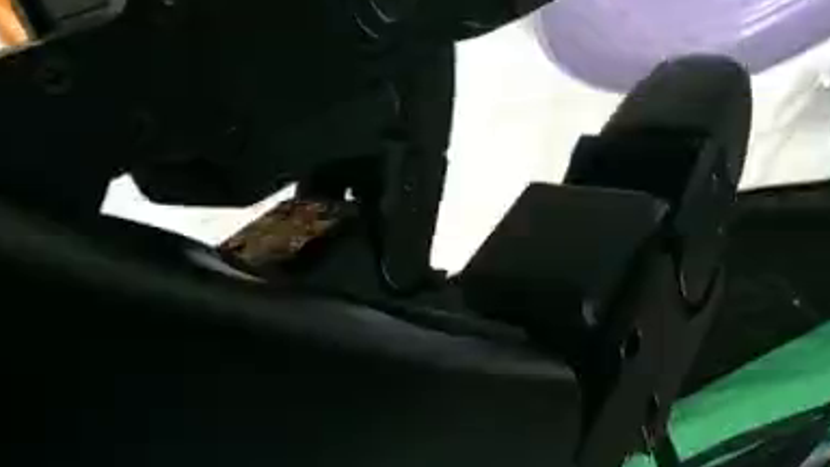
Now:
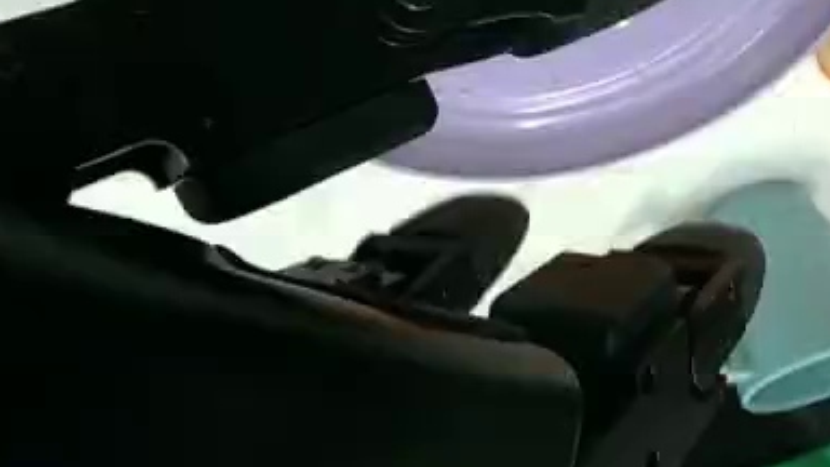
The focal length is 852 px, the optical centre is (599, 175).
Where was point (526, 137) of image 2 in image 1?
[724, 50]
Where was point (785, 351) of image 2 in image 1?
out of view
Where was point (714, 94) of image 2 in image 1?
out of view
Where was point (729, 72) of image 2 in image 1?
out of view
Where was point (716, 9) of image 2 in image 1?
out of view
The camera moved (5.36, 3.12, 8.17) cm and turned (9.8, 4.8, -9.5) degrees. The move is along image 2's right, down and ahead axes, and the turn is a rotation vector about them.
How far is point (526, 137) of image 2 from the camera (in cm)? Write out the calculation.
Match in image 1: (724, 50)
Lens distortion: small
Corrected for the turn = (724, 50) rotated by (-9.8, -4.8, 9.5) degrees = (658, 213)
Disparity in x = 658 − 526 = 132 px
Pixels from centre = 658 − 599 = 59 px
Depth = (focal length × move right − pixels from centre × move ahead) / disparity = (852 × 5.36 − 59 × 8.17) / 132 = (4566.72 − 482.03) / 132 = 4084.69 / 132 = 30.9 cm
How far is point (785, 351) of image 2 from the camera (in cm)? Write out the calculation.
Match in image 1: out of view, so can't triangulate
Depth ≈ 37.5 cm
